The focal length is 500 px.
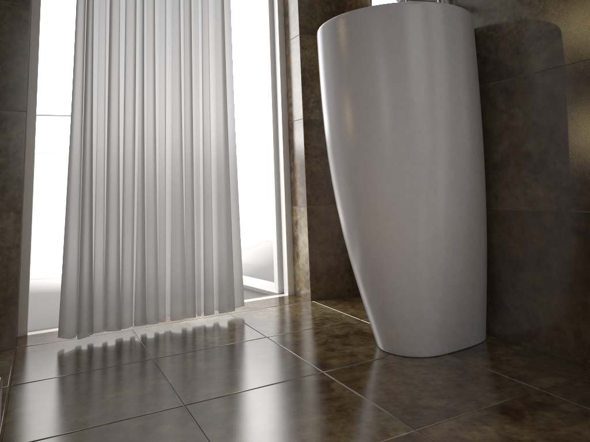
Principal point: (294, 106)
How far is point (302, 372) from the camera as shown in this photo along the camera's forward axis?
1196 mm

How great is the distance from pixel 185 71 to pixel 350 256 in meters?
0.88

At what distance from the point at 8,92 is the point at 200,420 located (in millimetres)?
1148

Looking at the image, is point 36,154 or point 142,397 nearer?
point 142,397

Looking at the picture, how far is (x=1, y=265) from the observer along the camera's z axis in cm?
150

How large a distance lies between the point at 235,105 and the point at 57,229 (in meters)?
2.17

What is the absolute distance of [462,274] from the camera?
50.2 inches

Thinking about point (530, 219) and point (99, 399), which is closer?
point (99, 399)

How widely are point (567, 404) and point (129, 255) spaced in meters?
1.25

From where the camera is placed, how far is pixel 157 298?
5.33 ft

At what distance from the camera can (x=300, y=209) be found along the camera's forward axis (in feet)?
6.67

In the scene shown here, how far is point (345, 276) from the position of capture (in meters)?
2.01

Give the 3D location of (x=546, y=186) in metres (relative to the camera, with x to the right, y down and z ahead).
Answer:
(0.64, 0.20, 1.27)

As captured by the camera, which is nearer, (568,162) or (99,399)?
(99,399)

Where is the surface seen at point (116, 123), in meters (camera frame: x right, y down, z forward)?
(-0.59, 0.06, 1.65)

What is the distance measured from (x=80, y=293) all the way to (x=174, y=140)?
1.82ft

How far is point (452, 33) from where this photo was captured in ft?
4.25

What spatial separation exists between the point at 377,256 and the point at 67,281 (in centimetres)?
94

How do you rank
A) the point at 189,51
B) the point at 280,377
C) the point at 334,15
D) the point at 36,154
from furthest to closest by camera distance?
the point at 36,154
the point at 334,15
the point at 189,51
the point at 280,377

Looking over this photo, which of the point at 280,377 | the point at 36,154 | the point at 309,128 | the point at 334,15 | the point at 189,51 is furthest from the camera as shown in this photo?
the point at 36,154

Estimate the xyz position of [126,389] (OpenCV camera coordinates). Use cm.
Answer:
(-39, 65, 114)

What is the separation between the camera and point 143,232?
1632mm

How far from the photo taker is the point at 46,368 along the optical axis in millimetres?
1296
